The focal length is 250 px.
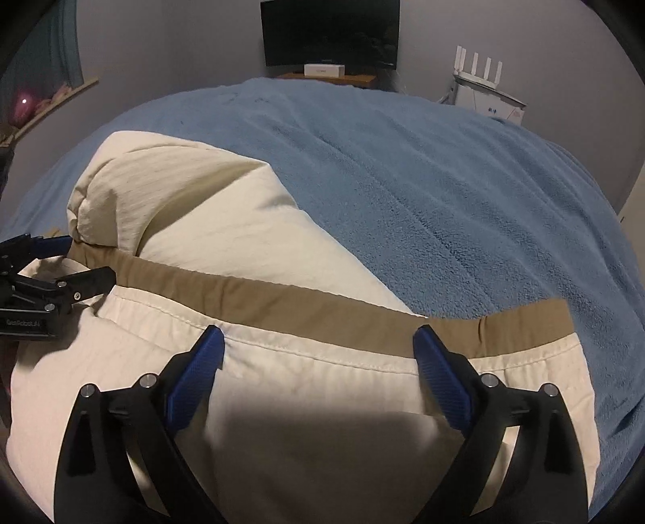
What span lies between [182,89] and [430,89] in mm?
1688

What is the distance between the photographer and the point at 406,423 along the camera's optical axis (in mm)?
85

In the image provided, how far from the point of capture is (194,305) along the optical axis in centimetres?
11.9

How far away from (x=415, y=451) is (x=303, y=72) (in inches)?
53.17

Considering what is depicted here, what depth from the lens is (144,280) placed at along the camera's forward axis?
12.4cm

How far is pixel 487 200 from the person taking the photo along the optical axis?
19.1 cm

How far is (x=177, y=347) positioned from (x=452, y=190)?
240 mm

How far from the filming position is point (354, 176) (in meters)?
0.21

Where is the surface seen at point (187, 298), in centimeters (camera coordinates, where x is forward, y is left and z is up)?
(12.0, 7.3, -1.9)

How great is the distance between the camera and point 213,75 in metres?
1.19

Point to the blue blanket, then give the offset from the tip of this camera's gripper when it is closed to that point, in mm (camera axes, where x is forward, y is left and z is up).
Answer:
[463, 193], offset (67, -130, 101)

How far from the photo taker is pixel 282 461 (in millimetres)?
75

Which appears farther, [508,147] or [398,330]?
[508,147]

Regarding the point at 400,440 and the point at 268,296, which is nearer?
the point at 400,440

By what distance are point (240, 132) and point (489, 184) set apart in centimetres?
31.3

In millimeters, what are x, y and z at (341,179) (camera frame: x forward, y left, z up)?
(213, -18, 76)

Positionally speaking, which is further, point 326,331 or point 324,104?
point 324,104

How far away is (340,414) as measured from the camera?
0.09m
